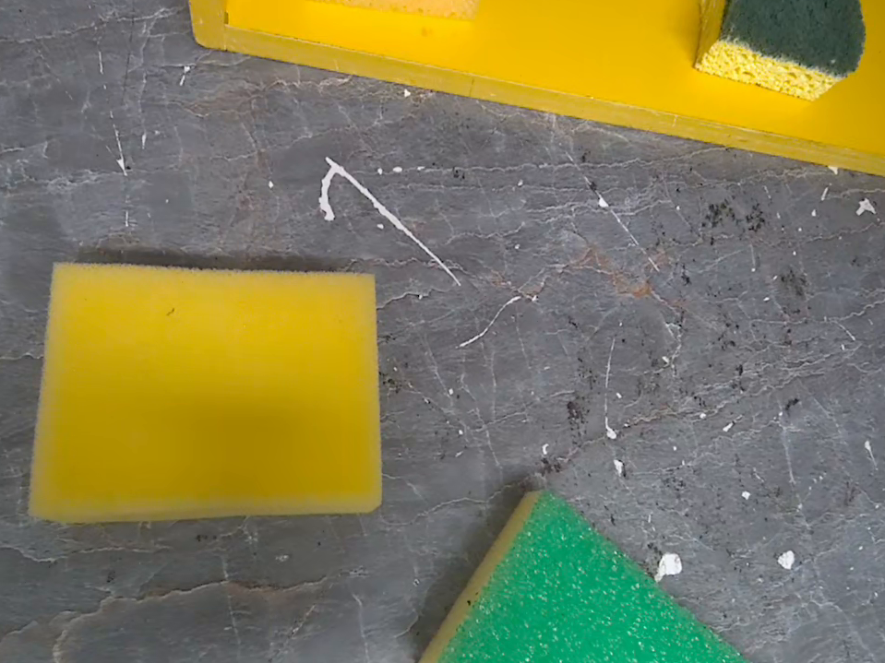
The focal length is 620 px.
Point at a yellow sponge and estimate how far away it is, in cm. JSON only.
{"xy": [208, 392], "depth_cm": 18.5}
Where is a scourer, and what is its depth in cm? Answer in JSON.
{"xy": [570, 653], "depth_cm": 19.9}
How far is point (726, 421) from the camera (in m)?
0.252
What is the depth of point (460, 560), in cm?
21.9
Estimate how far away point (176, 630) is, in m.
0.195
